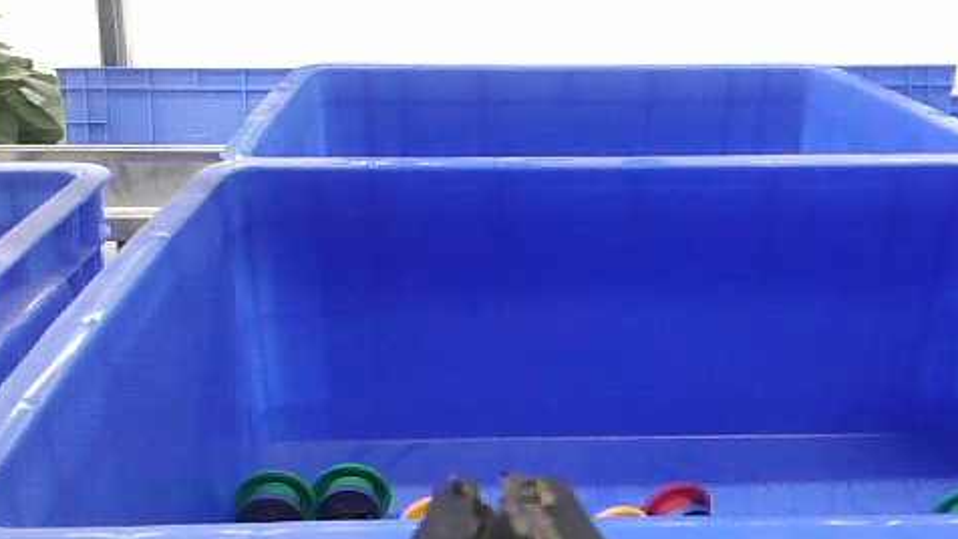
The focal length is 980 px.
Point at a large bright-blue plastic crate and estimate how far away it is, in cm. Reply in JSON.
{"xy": [353, 113], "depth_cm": 79.5}
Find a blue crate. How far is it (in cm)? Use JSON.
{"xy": [840, 340], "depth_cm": 53.6}
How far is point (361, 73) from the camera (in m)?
0.78
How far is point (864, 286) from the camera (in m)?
0.52
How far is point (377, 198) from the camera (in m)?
0.49
